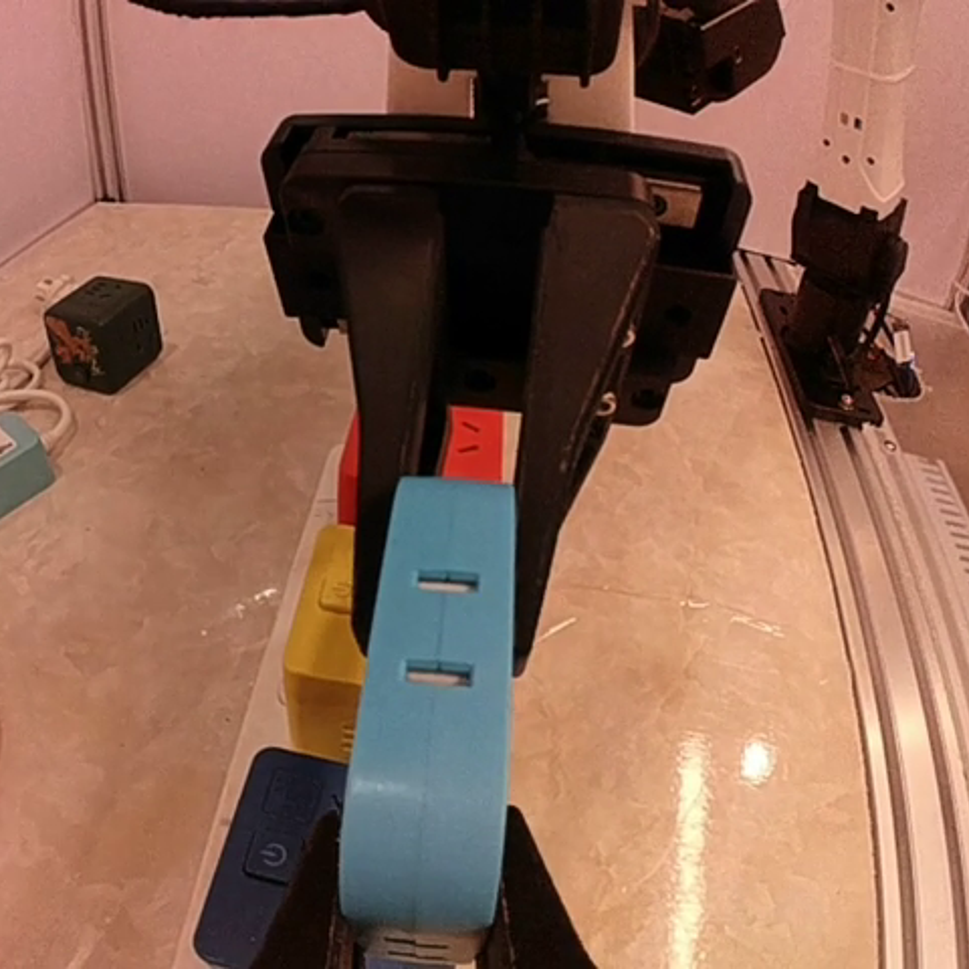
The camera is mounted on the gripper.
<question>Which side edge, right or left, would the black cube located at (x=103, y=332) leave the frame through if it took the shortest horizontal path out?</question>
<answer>left</answer>
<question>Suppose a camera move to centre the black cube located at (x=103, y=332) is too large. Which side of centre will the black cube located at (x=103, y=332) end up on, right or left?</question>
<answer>right</answer>
